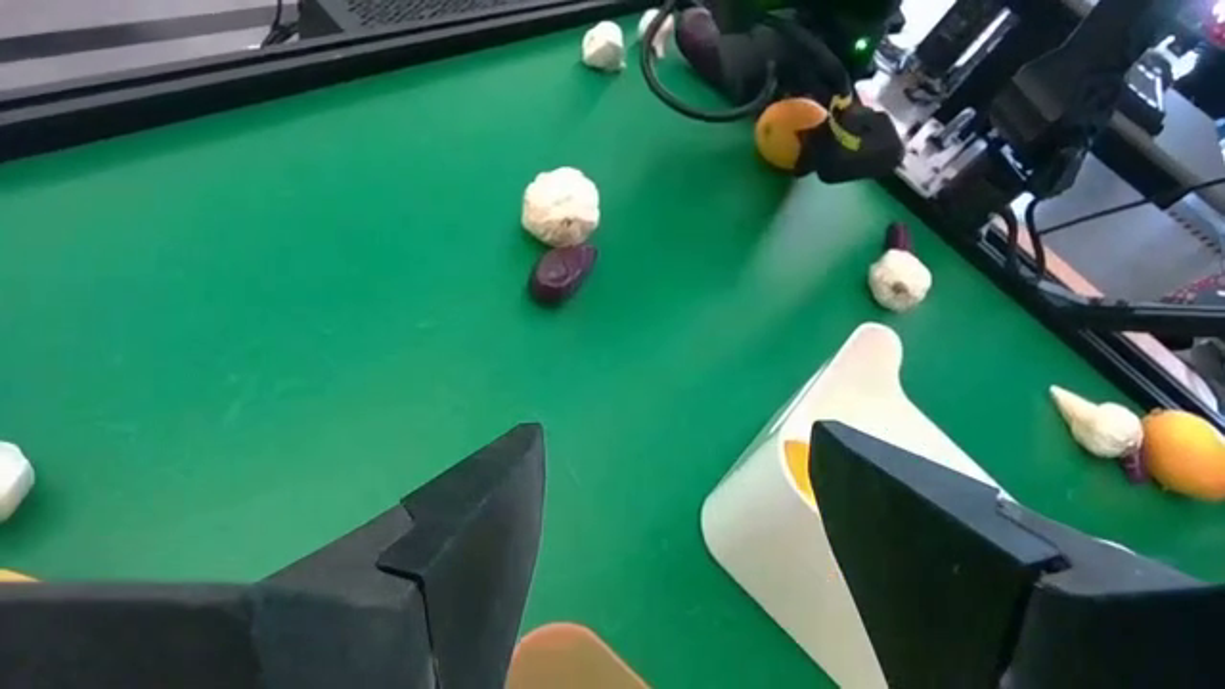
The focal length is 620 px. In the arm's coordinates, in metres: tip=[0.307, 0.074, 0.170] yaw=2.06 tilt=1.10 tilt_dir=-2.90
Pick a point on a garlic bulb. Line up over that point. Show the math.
Garlic bulb: at (559, 200)
Where the gripper would land: (442, 666)
Gap right in the picture ≈ 0.013 m
Gap up in the picture ≈ 0.232 m
Picture right, in the arm's axes = (cos(yaw), sin(yaw)) = (cos(2.06), sin(2.06)) = (-0.470, 0.883)
Picture up, in the arm's axes = (-sin(yaw), cos(yaw)) = (-0.883, -0.470)
Move = gap right × picture right + gap up × picture up = 0.013 × (-0.470, 0.883) + 0.232 × (-0.883, -0.470) = (-0.211, -0.098) m
New position = tip + move = (0.307, 0.074) + (-0.211, -0.098) = (0.096, -0.024) m
Distance to move = √((-0.211)² + (-0.098)²) = 0.233 m
Lined up already (within 0.02 m)? 0.233 ≥ 0.02, so no
